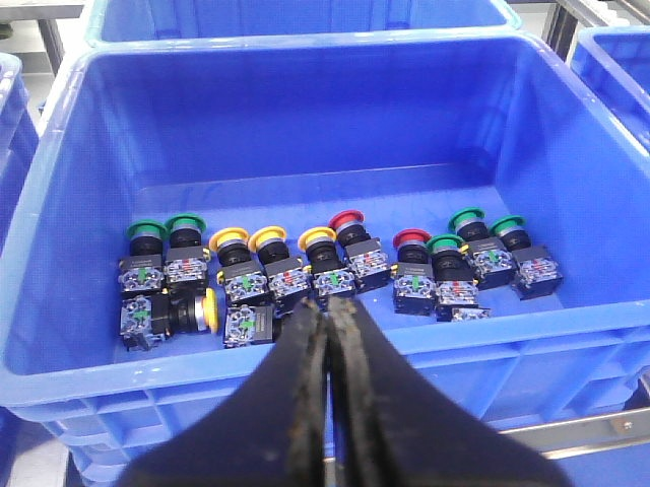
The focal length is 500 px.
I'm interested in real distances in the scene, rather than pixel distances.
A straight line from the point at (303,385) to the point at (114,64) would be 43 centimetres long.
The camera sees the point at (70,413) at a depth of 25 centimetres.
From where the picture was taken, the point at (33,249) is about 29 centimetres away.
The point at (409,102) lies at roughly 52 centimetres from the camera.
The point at (406,129) appears at a camera distance of 54 centimetres.
Between the point at (303,385) and the point at (114,64), the lens is nearest to the point at (303,385).
